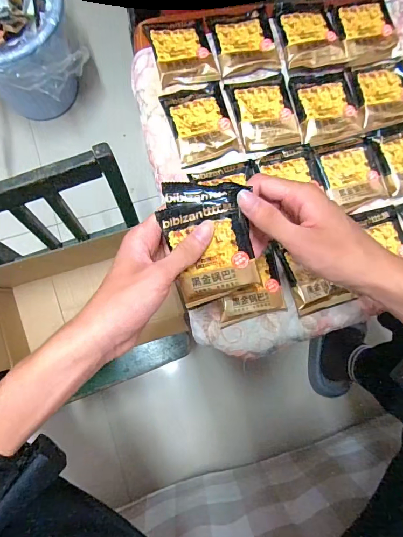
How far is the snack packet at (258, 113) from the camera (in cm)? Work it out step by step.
Endpoints: (252, 82), (273, 149)
Actual span ~ 8.7 cm
Apparent span = sqrt((273 - 252)**2 + (149 - 82)**2) = 70 px
Focal length ~ 350 px
Distance from the camera = focal length * actual span / apparent span = 350 * 8.7 / 70 = 43.5 cm
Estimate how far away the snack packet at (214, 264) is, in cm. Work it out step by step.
Endpoints: (185, 203), (214, 300)
Actual span ~ 9.0 cm
Apparent span = sqrt((214 - 185)**2 + (300 - 203)**2) = 101 px
Distance from the camera = focal length * actual span / apparent span = 350 * 9.0 / 101 = 31.2 cm
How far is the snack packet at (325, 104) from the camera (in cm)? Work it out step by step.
Endpoints: (314, 74), (332, 142)
Actual span ~ 8.9 cm
Apparent span = sqrt((332 - 314)**2 + (142 - 74)**2) = 70 px
Distance from the camera = focal length * actual span / apparent span = 350 * 8.9 / 70 = 44.5 cm
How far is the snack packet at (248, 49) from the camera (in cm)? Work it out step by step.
Endpoints: (234, 16), (251, 77)
Actual span ~ 8.2 cm
Apparent span = sqrt((251 - 234)**2 + (77 - 16)**2) = 63 px
Distance from the camera = focal length * actual span / apparent span = 350 * 8.2 / 63 = 45.6 cm
